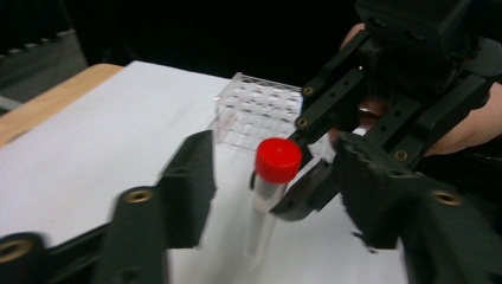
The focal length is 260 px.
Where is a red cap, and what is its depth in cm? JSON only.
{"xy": [277, 161], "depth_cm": 11.7}
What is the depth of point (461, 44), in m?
0.13
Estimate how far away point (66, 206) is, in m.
0.28
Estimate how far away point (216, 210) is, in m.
0.28
